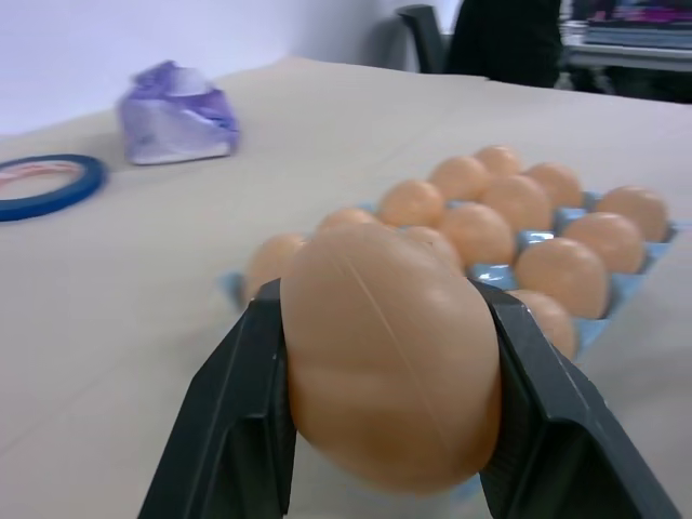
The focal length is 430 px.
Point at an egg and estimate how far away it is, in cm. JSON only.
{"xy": [395, 395], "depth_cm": 6.3}
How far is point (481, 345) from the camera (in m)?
0.065
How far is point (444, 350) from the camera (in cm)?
6.2
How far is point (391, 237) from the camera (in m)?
0.073
